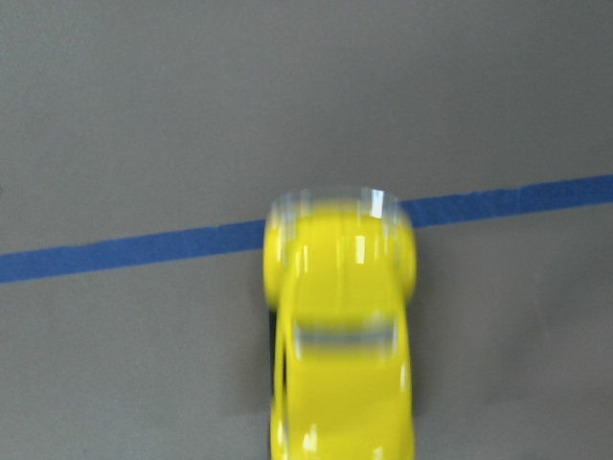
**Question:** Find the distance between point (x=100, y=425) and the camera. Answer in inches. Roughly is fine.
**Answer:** 6 in

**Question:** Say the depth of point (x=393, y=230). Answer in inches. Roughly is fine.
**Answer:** 5 in

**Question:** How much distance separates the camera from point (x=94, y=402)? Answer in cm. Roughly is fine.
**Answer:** 16 cm

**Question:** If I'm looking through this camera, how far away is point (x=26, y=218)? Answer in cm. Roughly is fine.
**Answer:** 16 cm

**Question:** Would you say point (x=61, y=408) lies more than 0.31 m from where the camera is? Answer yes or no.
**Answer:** No

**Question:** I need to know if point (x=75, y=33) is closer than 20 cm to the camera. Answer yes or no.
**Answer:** Yes

